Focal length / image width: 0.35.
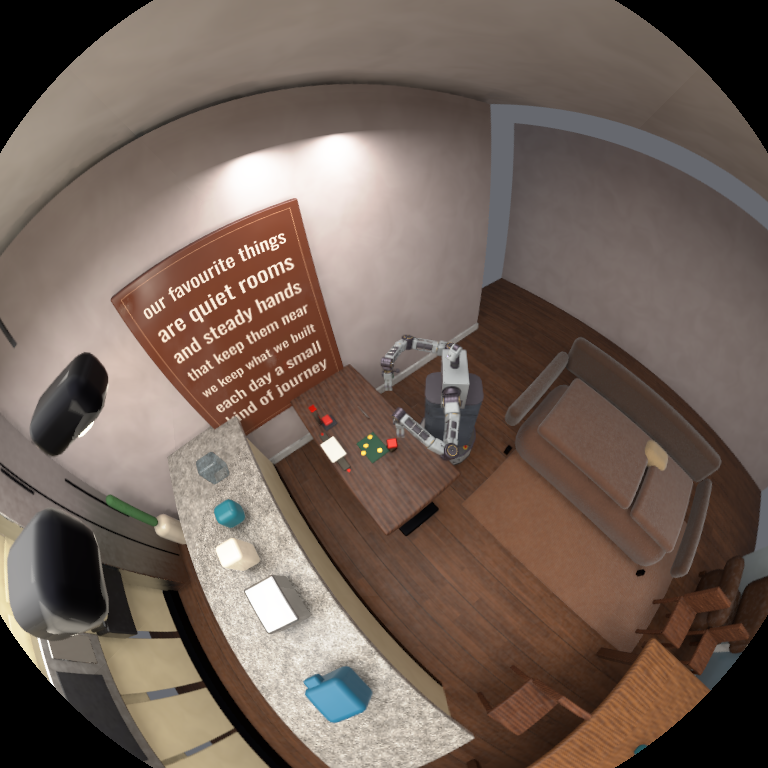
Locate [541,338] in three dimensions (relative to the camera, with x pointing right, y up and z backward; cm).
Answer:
(248.3, 71.7, -372.2)

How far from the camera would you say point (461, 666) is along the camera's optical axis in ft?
4.361

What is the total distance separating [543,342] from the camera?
3662mm

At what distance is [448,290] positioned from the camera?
9.948 feet

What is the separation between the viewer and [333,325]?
7.618 feet

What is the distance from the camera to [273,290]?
1.700 metres

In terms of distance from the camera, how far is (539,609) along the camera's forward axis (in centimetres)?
154.7

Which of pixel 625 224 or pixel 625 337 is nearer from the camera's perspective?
pixel 625 224

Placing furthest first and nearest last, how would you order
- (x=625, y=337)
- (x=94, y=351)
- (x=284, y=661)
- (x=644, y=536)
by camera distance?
1. (x=625, y=337)
2. (x=644, y=536)
3. (x=94, y=351)
4. (x=284, y=661)

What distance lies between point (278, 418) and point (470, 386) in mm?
1830

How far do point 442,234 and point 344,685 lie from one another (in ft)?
11.453

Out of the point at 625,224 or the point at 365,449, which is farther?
the point at 625,224

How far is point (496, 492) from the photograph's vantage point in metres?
2.376

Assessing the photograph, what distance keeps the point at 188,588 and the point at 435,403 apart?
11.016 feet

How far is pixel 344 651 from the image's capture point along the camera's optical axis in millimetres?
946

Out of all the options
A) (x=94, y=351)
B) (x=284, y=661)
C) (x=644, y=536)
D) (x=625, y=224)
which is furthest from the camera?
(x=625, y=224)

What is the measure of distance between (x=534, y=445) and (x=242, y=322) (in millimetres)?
2689

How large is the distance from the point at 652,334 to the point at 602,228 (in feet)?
6.111

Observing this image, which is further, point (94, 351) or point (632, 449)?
point (632, 449)

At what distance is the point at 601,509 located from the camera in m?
1.724

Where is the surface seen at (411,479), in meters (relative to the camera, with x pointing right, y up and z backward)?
(0.196, -0.679, -1.834)

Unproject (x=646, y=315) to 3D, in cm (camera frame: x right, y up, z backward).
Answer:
(414.9, 108.3, -272.7)

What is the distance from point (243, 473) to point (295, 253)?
5.290ft
